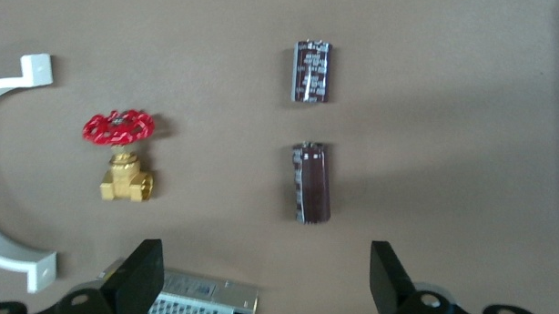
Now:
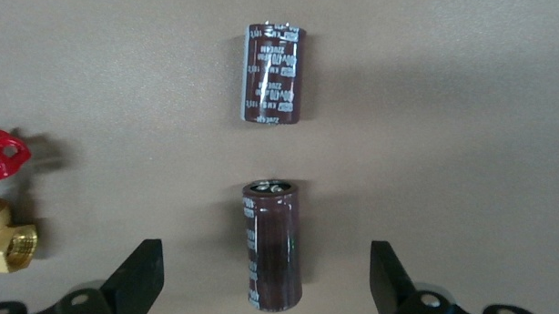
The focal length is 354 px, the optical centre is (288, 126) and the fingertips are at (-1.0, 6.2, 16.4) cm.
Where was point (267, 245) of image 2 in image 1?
[308, 180]
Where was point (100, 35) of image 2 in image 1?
[198, 49]
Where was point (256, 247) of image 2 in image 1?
[301, 181]
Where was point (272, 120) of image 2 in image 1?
[312, 100]
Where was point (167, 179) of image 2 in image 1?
[240, 142]
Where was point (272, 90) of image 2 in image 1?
[313, 81]
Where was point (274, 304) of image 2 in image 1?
[313, 218]
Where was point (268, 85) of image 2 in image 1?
[310, 78]
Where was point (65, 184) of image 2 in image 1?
[172, 147]
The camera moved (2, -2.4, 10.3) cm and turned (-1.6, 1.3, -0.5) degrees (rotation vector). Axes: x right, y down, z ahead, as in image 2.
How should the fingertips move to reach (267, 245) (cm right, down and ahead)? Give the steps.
Same point in image 1: (308, 180)
Lens distortion: small
Without the rotation = (308, 180) rotated by (1.6, -1.3, 0.5) degrees = (299, 170)
Disparity in y = 170 - 245 = -75 px
Pixels from centre = 170 - 126 = 44 px
Depth = (focal length * move down - pixels from centre * move ahead) / disparity = (354 * (-2.4) - 44 * 10.3) / (-75) = (-849.6 - 453.2) / (-75) = -1302.8 / (-75) = 17.4 cm
Right of the camera = (x - centre x) * depth / focal length = (267 - 288) * 17.4 / 354 = -1.0 cm
Down from the camera = (y - centre y) * depth / focal length = (245 - 126) * 17.4 / 354 = 5.8 cm
Offset = (right, down, depth) - fingertips = (-1.0, 5.8, 17.4) - (-1.0, 6.2, 16.4) = (0.0, -0.4, 1.0) cm
If I closed now, would that point be between the fingertips? maybe
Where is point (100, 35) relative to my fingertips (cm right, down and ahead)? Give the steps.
Same point in image 1: (198, 49)
Lens distortion: small
Without the rotation = (198, 49) rotated by (1.6, -1.3, 0.5) degrees = (190, 37)
Disparity in x = 190 - 100 = 90 px
Pixels from centre = 190 - 288 = -98 px
Depth = (focal length * move right - pixels from centre * move ahead) / disparity = (354 * 2 - (-98) * 10.3) / 90 = (708 - (-1009.4)) / 90 = 1717.4 / 90 = 19.1 cm
Right of the camera: about -10.3 cm
Down from the camera: about -4.9 cm
Offset = (right, down, depth) - fingertips = (-10.3, -4.9, 19.1) - (-1.0, 6.2, 16.4) = (-9.3, -11.1, 2.7) cm
If I closed now, would that point be between the fingertips? no
